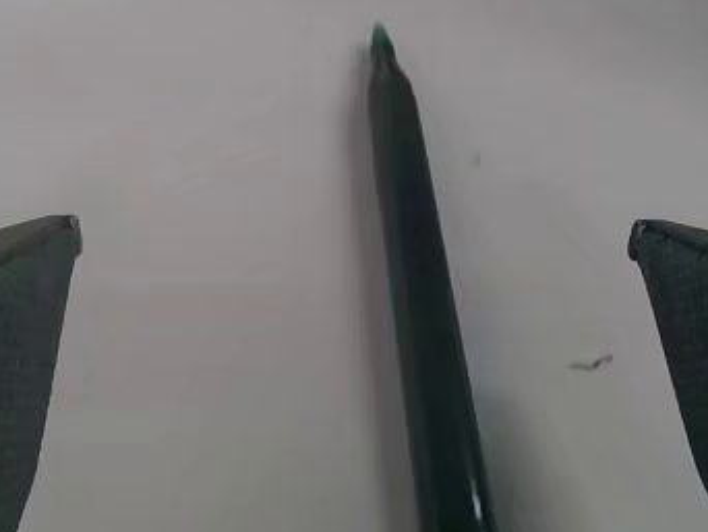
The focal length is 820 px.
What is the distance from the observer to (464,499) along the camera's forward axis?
4.34 inches

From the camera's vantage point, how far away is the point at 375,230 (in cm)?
14.6

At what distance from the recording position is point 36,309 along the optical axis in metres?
0.09

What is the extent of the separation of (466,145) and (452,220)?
0.02m

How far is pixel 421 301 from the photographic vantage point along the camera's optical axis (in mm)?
124

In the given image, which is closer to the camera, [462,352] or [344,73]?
[462,352]

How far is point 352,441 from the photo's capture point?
126 millimetres

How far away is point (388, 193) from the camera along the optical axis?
0.14 metres

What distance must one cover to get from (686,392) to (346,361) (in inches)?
2.11

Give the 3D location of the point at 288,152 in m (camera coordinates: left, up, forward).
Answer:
(0.012, 0.022, 0.157)

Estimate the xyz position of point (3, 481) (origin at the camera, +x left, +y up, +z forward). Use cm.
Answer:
(3.2, -2.0, 7.5)

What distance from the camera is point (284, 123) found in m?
0.16

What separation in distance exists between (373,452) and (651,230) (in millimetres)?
51

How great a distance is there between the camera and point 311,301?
0.14 m

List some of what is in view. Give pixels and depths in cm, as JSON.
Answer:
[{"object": "marker", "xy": [429, 344], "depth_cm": 12.0}]
